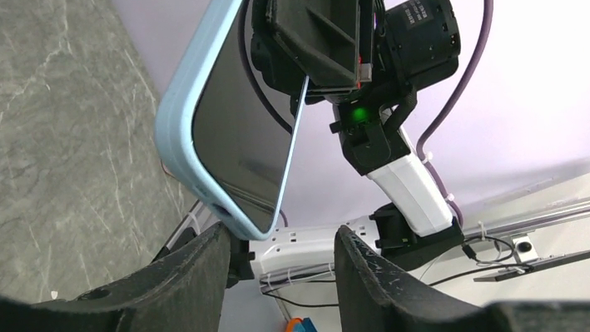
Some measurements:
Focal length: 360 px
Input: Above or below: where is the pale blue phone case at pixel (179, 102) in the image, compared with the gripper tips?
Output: above
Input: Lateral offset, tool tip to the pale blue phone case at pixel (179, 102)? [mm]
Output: left by 25
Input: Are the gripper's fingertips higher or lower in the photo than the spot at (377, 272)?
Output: higher
